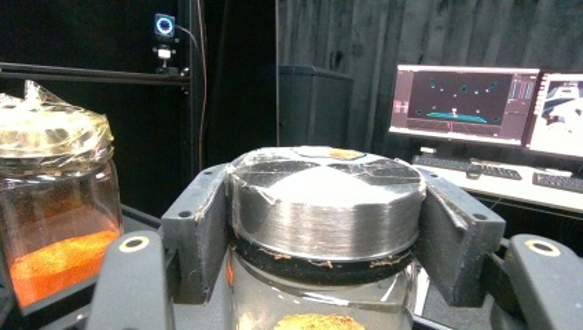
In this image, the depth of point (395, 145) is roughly 193cm.
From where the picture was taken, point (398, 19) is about 184cm away.
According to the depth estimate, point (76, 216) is 15cm from the camera.
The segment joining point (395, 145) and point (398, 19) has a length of 78cm.
